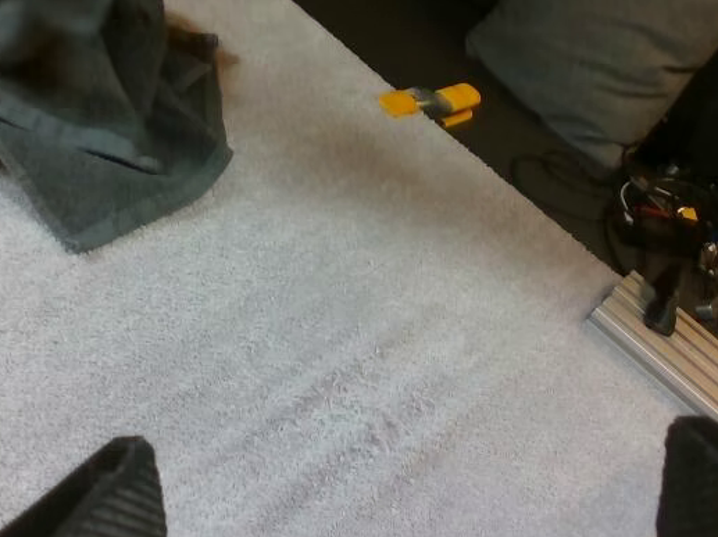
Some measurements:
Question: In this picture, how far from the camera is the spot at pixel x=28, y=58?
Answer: 549 mm

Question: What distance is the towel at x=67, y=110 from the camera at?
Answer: 545 mm

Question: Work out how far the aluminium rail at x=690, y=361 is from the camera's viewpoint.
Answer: 633 mm

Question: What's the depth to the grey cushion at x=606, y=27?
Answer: 1303 mm

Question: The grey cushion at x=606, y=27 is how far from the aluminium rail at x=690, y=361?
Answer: 813 mm

